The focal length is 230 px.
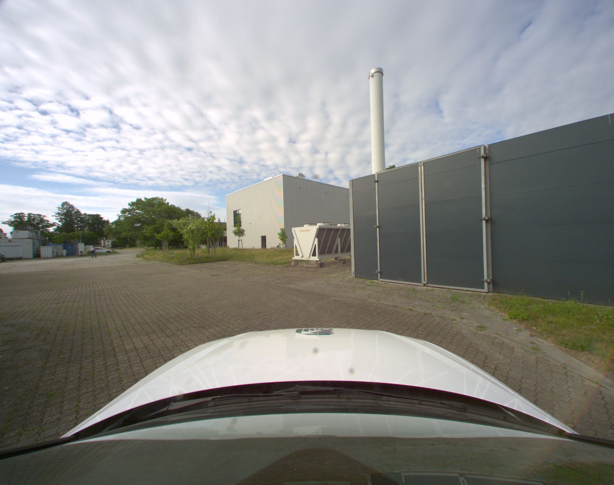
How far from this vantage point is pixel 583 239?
188 inches

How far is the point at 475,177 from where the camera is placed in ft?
19.4

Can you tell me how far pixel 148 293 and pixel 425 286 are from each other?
9.23 meters

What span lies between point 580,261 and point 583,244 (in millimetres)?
337

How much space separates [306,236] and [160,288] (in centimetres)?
782

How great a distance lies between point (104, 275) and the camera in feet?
45.6

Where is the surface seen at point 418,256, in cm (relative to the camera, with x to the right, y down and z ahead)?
(329, 46, 703)

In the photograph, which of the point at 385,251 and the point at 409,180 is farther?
the point at 385,251

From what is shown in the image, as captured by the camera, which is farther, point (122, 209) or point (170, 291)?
point (122, 209)

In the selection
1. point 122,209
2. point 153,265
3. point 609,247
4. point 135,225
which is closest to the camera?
point 609,247

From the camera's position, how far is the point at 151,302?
6734mm

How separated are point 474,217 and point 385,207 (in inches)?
98.4

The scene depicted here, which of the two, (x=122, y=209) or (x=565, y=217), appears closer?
(x=565, y=217)

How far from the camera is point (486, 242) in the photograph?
19.2 ft

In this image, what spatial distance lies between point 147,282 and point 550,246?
14.6 m

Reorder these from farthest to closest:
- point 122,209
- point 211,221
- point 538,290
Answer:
1. point 122,209
2. point 211,221
3. point 538,290

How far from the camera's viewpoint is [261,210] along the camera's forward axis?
49.8 metres

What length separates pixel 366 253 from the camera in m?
8.47

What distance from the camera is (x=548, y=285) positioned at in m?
5.14

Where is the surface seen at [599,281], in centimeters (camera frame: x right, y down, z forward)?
(580, 81, 463)

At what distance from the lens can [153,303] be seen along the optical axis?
6584mm

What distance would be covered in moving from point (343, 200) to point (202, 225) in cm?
4029

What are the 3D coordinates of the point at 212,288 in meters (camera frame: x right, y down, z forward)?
(-3.74, 1.78, 8.70)
